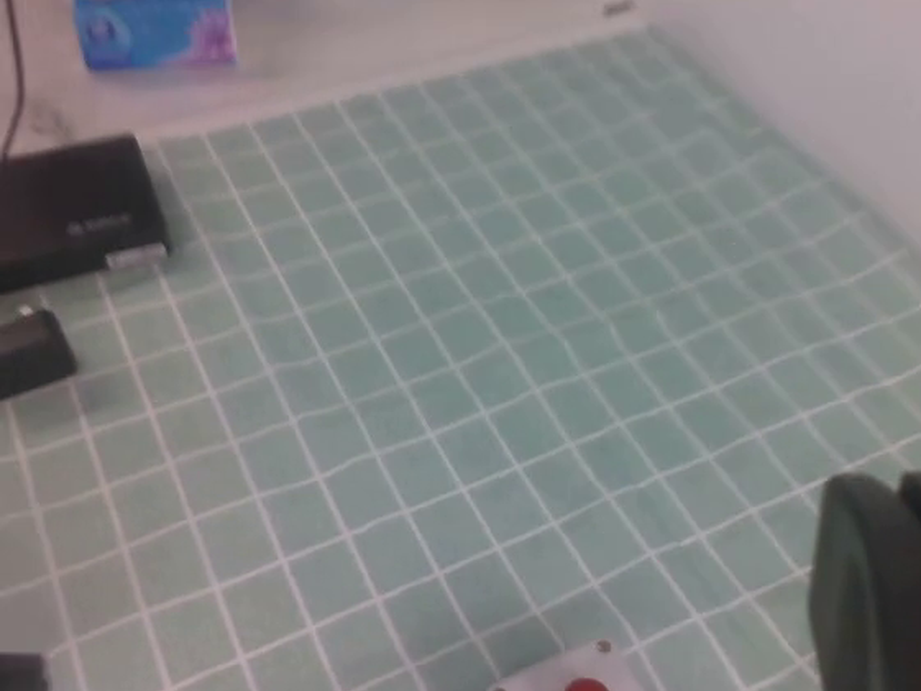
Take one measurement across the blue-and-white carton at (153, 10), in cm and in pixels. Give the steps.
Physical size ~ 13.8 cm
Opposite edges: (75, 15), (230, 6)
Size in pixels = sqrt((230 - 75)**2 + (15 - 6)**2) = 155 px
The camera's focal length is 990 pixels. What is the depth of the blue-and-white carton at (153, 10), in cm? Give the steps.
Depth = focal length * physical size / size in pixels = 990 * 13.8 / 155 = 88.1 cm
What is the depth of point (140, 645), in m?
0.553
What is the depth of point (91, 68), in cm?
94.2
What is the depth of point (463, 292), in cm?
76.0
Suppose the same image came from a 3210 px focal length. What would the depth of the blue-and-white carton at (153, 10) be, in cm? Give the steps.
Depth = focal length * physical size / size in pixels = 3210 * 13.8 / 155 = 285.8 cm
